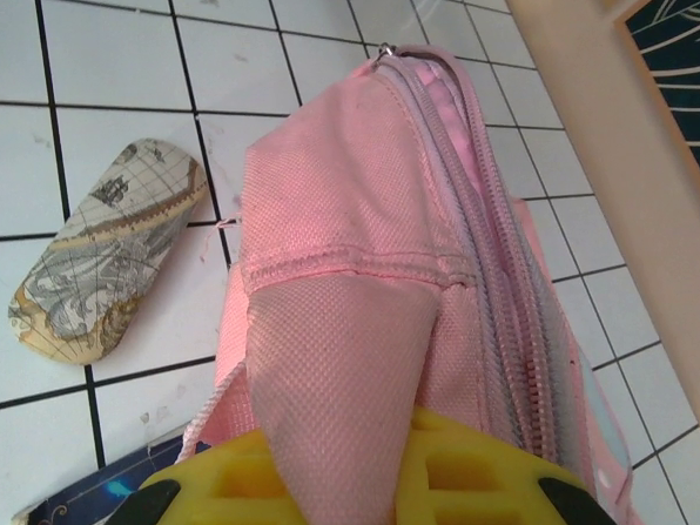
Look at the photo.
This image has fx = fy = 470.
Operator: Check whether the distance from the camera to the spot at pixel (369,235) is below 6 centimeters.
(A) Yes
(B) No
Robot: B
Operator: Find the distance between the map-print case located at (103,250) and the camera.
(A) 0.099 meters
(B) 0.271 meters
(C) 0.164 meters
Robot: B
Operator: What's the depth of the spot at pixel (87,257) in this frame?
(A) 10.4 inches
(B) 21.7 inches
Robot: A
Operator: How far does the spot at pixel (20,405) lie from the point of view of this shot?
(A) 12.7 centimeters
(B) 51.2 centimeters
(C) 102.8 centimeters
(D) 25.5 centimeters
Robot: D
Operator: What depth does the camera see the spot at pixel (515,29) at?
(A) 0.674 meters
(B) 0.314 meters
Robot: A
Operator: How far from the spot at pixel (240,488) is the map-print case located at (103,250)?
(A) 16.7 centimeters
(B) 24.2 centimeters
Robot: B
